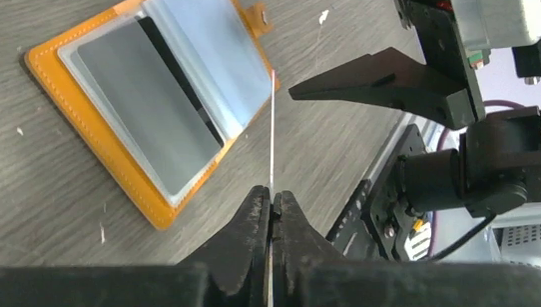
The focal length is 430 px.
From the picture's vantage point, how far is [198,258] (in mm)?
86

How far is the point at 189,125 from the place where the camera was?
24.0 centimetres

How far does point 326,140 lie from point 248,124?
11.6 centimetres

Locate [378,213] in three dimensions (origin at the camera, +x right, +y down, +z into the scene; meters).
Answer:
(0.103, 0.057, 0.408)

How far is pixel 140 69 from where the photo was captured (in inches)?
8.70

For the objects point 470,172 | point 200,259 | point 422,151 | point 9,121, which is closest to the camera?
point 200,259

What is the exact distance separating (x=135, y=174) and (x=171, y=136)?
29 mm

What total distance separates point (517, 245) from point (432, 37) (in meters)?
0.681

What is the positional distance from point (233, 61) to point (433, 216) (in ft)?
1.125

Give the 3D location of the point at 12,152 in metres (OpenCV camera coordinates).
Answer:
(-0.105, 0.000, 0.176)

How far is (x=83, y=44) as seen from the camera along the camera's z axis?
20.2cm

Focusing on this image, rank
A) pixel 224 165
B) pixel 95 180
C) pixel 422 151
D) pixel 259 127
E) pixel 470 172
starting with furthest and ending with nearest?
pixel 422 151
pixel 470 172
pixel 259 127
pixel 224 165
pixel 95 180

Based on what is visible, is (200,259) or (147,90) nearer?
(200,259)

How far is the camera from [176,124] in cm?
23.3

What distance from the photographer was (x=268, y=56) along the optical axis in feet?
1.088

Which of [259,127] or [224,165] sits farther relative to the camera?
[259,127]

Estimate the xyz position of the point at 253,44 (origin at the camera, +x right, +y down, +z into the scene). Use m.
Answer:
(-0.012, -0.076, 0.301)

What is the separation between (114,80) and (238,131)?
83 mm

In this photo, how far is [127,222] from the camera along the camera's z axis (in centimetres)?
21.1

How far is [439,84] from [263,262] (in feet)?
0.562

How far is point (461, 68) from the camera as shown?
0.207m

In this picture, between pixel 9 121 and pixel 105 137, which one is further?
pixel 105 137

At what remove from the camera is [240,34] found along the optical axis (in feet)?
0.943
